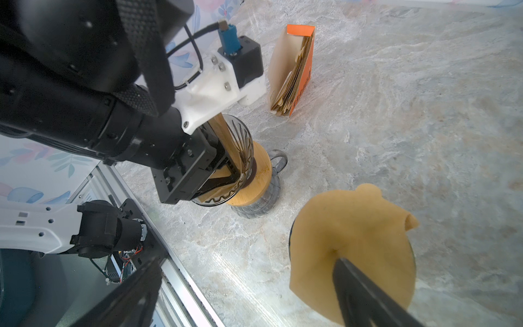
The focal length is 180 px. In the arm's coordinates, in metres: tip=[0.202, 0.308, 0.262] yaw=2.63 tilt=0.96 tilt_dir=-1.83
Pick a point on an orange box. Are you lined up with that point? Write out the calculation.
Orange box: at (291, 59)
Where the gripper would land, going straight down: (297, 259)
Gap right in the picture ≈ 0.039 m, after correcting for the viewing angle (in raw pixels, the point is left of the landing spot)
Gap up in the picture ≈ 0.355 m
Picture right, in the arm's axes = (cos(yaw), sin(yaw)) = (cos(2.63), sin(2.63)) = (-0.872, 0.490)
Picture up, in the arm's axes = (-sin(yaw), cos(yaw)) = (-0.490, -0.872)
Move = gap right × picture right + gap up × picture up = 0.039 × (-0.872, 0.490) + 0.355 × (-0.490, -0.872) = (-0.208, -0.290) m
Goal = tip + move = (0.202, 0.308) + (-0.208, -0.290) = (-0.006, 0.018) m
Distance to move = √((-0.208)² + (-0.290)²) = 0.357 m
Lined up (within 0.02 m)? 0.357 ≥ 0.02, so no
